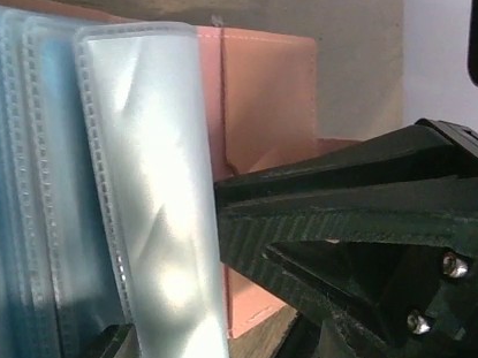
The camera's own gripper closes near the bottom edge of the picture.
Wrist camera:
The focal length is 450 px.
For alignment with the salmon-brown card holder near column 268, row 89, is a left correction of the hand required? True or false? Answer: False
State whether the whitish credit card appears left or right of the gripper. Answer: Left
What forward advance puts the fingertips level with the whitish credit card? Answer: 0.008 m
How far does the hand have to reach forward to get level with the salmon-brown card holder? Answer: 0.092 m
